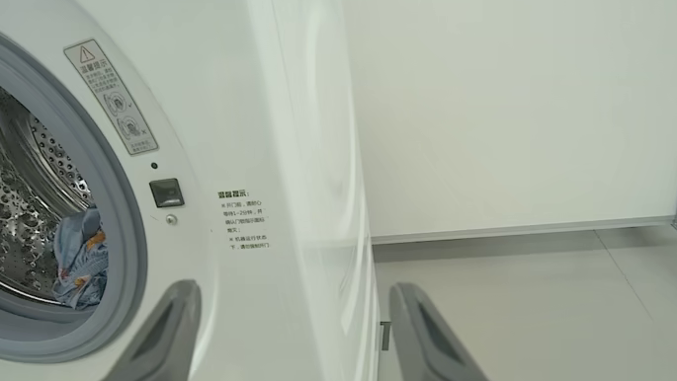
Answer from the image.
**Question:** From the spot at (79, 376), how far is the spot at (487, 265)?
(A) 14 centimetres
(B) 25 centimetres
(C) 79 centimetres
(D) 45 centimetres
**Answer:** C

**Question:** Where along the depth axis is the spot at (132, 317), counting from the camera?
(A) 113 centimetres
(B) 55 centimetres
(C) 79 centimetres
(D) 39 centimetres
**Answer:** D

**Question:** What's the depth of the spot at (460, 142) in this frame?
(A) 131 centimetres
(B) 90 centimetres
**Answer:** B

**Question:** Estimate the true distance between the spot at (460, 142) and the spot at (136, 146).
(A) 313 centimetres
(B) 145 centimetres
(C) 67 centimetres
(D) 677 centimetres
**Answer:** C

